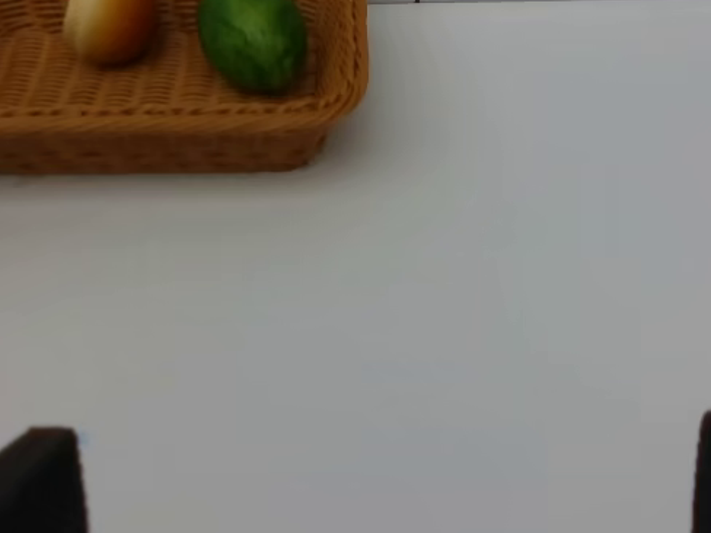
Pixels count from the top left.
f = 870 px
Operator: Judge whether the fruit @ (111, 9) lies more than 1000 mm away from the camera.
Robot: no
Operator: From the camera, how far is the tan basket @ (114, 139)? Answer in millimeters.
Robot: roughly 505 mm
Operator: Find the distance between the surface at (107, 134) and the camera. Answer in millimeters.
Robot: roughly 490 mm
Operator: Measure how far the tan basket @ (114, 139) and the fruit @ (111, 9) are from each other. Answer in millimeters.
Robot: roughly 114 mm
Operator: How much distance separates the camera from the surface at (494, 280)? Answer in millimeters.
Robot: roughly 488 mm
